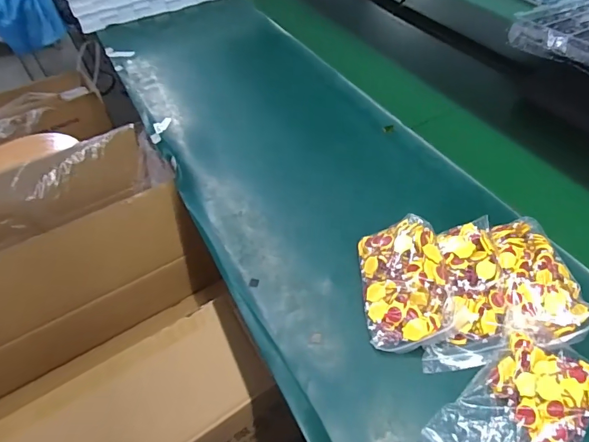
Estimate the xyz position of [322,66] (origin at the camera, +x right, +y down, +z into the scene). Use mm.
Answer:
(58, -306, 806)

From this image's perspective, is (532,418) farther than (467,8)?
No

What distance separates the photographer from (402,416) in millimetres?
399

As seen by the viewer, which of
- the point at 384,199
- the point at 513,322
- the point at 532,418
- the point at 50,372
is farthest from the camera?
the point at 50,372

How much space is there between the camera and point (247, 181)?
64.1 cm

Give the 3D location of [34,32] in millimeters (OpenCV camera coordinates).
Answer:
(-963, -720, 1717)

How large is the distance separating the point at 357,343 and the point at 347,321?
0.088ft

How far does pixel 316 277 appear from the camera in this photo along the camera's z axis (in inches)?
20.33

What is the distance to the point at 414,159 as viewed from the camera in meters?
0.607

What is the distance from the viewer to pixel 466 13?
881 millimetres

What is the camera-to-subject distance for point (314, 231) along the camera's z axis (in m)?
0.564

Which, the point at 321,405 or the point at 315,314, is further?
the point at 315,314

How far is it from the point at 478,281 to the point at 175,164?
48.8cm

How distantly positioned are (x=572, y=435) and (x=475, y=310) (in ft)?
0.428

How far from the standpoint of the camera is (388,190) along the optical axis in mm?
588

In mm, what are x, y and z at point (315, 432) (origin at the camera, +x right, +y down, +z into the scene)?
(23, 192, 405)

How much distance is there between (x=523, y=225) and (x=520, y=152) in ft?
0.634

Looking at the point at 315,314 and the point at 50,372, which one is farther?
the point at 50,372

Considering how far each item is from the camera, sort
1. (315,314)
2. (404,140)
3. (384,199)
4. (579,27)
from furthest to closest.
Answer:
(579,27)
(404,140)
(384,199)
(315,314)

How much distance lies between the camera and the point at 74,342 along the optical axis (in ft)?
2.834

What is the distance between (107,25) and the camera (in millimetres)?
1020

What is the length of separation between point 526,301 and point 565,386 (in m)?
0.085

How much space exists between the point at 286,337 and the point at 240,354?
0.719ft
